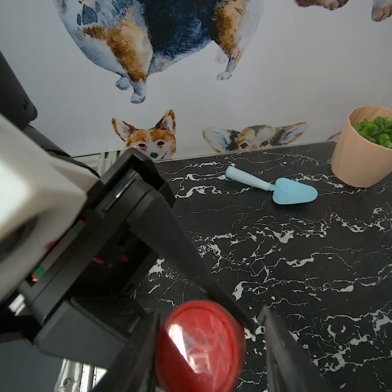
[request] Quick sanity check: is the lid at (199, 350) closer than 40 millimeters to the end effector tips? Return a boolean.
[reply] True
